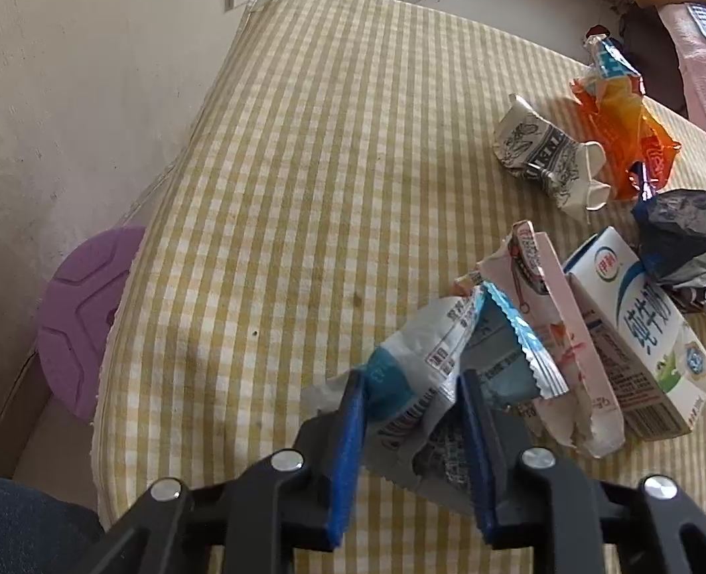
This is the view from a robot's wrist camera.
In the comparison between the point at (x=474, y=352) and the point at (x=490, y=43), the closer to the camera is the point at (x=474, y=352).
In the comparison between the point at (x=104, y=274) and the point at (x=553, y=421), the closer to the camera is the point at (x=553, y=421).
In the comparison between the point at (x=654, y=83) and the point at (x=397, y=95), the closer to the camera is the point at (x=397, y=95).
The scene depth at the point at (x=238, y=38) is 0.255 meters.
The Euclidean distance from the point at (x=490, y=43) to the point at (x=553, y=421) measures 0.298 meters.
